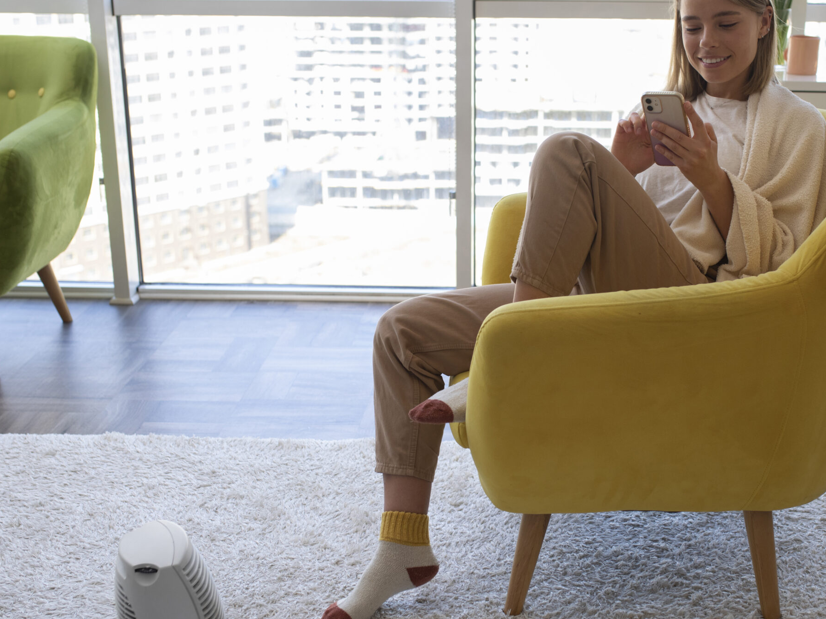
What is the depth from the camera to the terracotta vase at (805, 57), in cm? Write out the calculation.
Edge pixels: (802, 34), (802, 75)
Physical size across the line of sight ≈ 11.1 cm
Size in the image = 75 - 34 = 41 px
Focal length ≈ 960 px
Distance = focal length * physical size / size in the image = 960 * 11.1 / 41 = 259.9 cm
